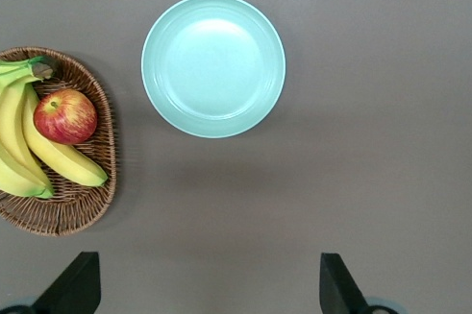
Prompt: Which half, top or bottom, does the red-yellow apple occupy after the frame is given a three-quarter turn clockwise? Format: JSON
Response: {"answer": "bottom"}

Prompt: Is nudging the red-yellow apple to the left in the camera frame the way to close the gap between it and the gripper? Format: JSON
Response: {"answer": "no"}

